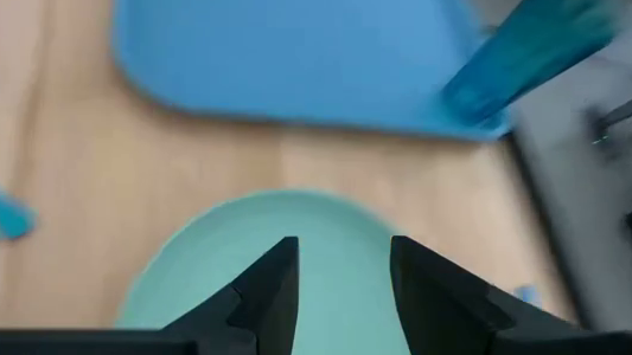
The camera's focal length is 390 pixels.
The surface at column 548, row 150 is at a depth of 214.4 cm.
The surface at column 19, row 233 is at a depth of 22.7 cm.
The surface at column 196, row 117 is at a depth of 31.4 cm.
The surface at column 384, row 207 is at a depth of 35.5 cm.
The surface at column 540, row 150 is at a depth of 211.1 cm.
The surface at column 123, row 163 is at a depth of 27.4 cm.
